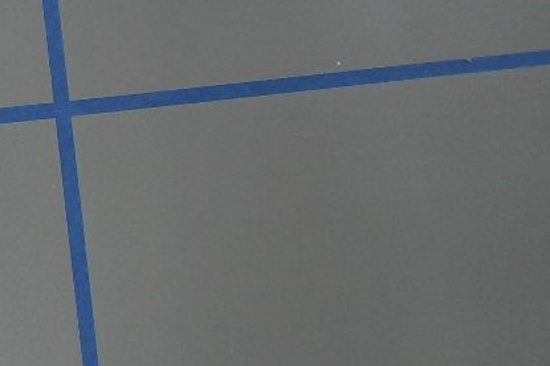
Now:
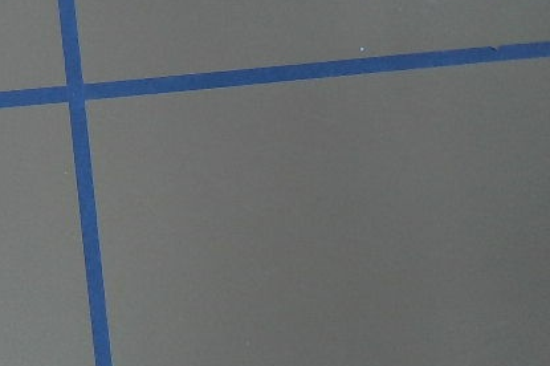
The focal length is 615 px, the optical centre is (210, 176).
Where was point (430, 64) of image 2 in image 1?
[405, 76]
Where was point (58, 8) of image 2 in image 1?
[45, 28]
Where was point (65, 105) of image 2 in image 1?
[52, 121]
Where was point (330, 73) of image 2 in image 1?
[308, 87]
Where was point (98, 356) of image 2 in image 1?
[86, 364]
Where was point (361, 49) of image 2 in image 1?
[337, 63]
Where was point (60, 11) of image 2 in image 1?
[46, 31]
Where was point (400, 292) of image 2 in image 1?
[380, 298]
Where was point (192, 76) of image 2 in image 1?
[175, 91]
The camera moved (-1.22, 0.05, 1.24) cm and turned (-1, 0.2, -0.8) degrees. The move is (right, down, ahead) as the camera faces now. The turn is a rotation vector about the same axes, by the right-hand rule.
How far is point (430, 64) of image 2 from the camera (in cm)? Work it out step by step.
In image 1: (405, 76)
Lens distortion: small
Without the rotation = (405, 76) rotated by (1, -0.2, 0.8) degrees = (405, 68)
Parallax in x = 405 - 430 = -25 px
Pixels from centre = 405 - 210 = 195 px
Depth = (focal length · move right - pixels from centre · move ahead) / parallax = (615 · (-1.22) - 195 · 1.24) / (-25) = (-750.3 - 241.8) / (-25) = -992.1 / (-25) = 39.7 cm
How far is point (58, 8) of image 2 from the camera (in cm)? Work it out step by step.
In image 1: (45, 28)
Lens distortion: small
Without the rotation = (45, 28) rotated by (1, -0.2, 0.8) degrees = (44, 14)
Parallax in x = 44 - 58 = -14 px
Pixels from centre = 44 - 210 = -166 px
Depth = (focal length · move right - pixels from centre · move ahead) / parallax = (615 · (-1.22) - (-166) · 1.24) / (-14) = (-750.3 - (-205.84)) / (-14) = -544.46 / (-14) = 38.9 cm
